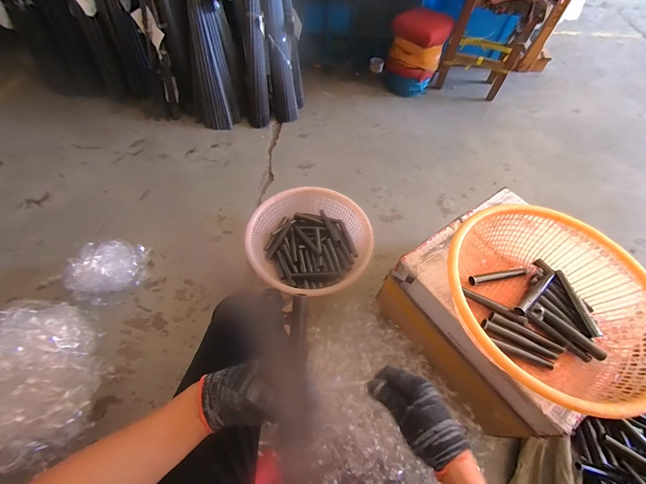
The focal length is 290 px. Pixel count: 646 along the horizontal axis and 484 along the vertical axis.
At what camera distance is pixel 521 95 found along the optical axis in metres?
1.646

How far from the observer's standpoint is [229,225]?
107.4 cm

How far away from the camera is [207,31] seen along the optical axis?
1193 millimetres

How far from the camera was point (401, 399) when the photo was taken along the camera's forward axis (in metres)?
0.349

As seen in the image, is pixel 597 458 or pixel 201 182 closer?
pixel 597 458

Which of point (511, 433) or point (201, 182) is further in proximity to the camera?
point (201, 182)

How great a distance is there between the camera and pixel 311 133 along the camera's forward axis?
4.488 ft

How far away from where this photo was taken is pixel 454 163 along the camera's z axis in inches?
51.41

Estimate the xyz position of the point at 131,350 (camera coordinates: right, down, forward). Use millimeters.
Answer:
(-551, 311, 829)

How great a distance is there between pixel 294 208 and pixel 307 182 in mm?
215

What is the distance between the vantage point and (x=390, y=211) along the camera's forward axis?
3.794ft

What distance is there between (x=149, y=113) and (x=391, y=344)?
1.451 m

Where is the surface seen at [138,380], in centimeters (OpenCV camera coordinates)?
(-49.7, 37.3, 77.7)

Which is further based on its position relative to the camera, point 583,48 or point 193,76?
point 583,48

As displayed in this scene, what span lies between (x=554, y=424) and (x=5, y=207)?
67.42 inches

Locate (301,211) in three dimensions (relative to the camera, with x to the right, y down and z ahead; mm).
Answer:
(-78, -112, 1059)

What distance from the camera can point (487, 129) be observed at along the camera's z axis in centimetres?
145.6

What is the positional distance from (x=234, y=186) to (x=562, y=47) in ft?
7.738

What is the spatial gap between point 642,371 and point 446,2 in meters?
1.807

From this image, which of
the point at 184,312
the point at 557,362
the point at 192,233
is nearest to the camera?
the point at 557,362

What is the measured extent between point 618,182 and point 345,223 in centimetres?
126.5

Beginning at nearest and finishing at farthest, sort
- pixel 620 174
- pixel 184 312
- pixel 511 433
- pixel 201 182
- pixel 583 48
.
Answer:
pixel 511 433 < pixel 184 312 < pixel 201 182 < pixel 620 174 < pixel 583 48

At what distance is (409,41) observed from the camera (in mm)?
1327
